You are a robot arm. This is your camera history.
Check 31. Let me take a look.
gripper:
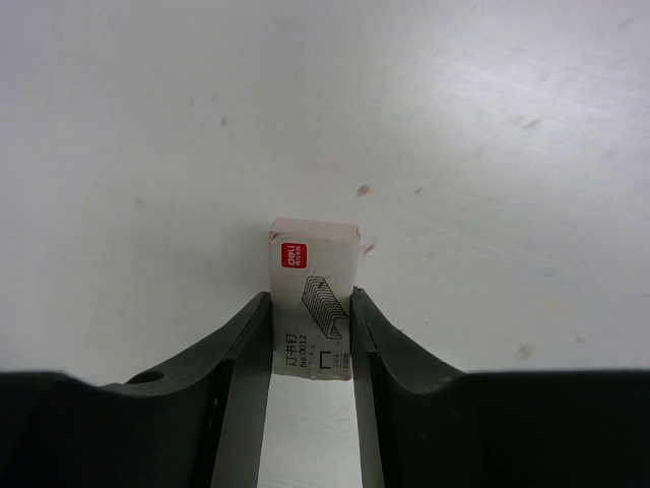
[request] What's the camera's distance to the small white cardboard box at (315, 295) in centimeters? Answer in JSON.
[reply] {"estimate_cm": 13.8}
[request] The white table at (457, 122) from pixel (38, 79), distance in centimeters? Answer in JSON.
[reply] {"estimate_cm": 20.1}
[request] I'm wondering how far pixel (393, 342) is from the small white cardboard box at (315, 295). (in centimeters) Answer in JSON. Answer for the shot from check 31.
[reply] {"estimate_cm": 4.8}
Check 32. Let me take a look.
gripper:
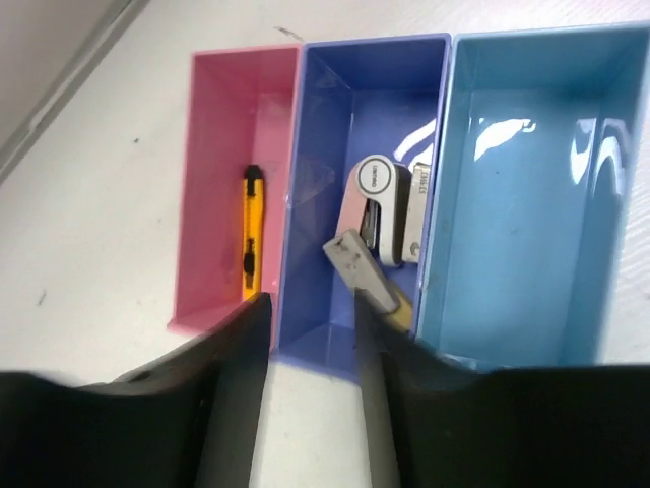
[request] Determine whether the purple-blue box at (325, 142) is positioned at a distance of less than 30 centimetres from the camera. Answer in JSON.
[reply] {"estimate": true}
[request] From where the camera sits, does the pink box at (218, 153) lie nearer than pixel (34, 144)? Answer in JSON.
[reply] {"estimate": true}
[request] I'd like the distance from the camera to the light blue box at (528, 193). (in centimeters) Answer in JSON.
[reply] {"estimate_cm": 22.6}
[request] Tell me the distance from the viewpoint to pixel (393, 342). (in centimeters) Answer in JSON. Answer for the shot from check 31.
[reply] {"estimate_cm": 9.4}
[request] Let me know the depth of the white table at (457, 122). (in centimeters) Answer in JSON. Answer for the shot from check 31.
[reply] {"estimate_cm": 18.1}
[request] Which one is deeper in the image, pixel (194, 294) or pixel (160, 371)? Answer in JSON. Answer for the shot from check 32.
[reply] {"estimate": "pixel (194, 294)"}
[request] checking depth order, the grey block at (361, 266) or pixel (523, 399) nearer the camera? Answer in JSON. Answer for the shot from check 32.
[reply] {"estimate": "pixel (523, 399)"}
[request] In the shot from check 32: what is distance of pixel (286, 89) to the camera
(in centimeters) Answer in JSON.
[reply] {"estimate_cm": 27.3}
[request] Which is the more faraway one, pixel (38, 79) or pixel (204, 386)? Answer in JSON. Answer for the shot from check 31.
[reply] {"estimate": "pixel (38, 79)"}
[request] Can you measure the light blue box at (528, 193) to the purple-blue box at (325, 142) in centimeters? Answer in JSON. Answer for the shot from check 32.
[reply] {"estimate_cm": 11.9}
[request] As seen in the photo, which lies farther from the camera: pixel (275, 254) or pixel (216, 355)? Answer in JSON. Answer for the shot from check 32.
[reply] {"estimate": "pixel (275, 254)"}
